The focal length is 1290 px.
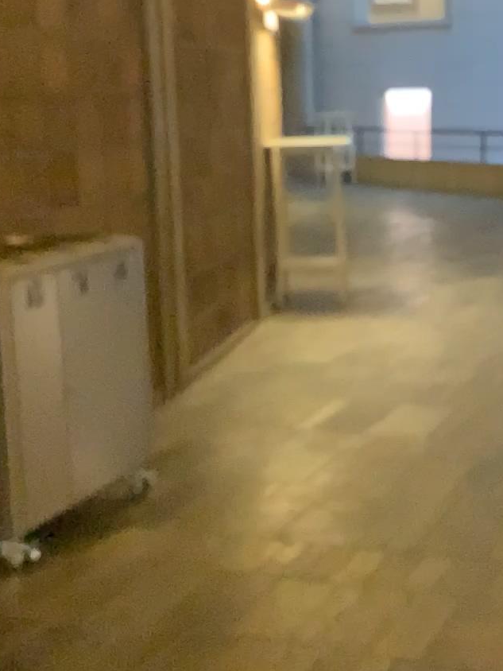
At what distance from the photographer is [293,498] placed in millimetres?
4811

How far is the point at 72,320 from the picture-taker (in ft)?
15.3

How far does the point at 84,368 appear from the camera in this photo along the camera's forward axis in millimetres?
4767

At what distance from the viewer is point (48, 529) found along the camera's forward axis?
4667 mm

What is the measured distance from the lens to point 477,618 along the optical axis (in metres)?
3.72

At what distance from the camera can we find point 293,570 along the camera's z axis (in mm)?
4148
